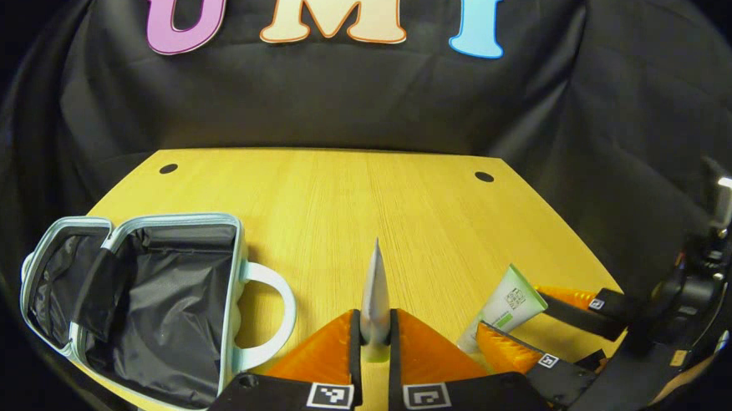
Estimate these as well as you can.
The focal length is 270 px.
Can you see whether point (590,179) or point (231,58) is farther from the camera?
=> point (590,179)
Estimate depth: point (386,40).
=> 514 millimetres
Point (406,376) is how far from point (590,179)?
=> 830 millimetres
